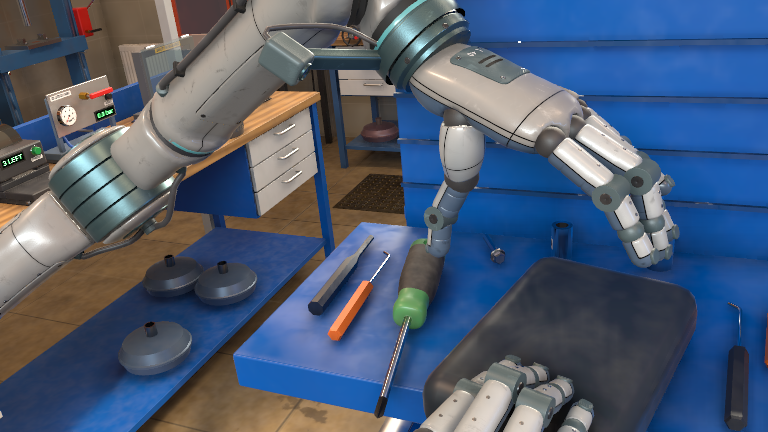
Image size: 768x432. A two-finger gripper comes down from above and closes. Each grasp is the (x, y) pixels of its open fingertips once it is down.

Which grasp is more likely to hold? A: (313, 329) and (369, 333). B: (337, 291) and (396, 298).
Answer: A

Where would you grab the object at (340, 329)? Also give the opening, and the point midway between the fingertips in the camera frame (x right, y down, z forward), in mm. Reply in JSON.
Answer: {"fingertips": [[335, 311], [372, 316]], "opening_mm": 32, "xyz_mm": [-24, 78, 544]}

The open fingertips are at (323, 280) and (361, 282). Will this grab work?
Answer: Yes

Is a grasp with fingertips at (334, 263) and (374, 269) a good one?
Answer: Yes

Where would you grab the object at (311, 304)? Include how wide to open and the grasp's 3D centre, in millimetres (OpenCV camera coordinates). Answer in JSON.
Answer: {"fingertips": [[331, 272], [364, 276]], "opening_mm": 33, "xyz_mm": [-32, 52, 603]}

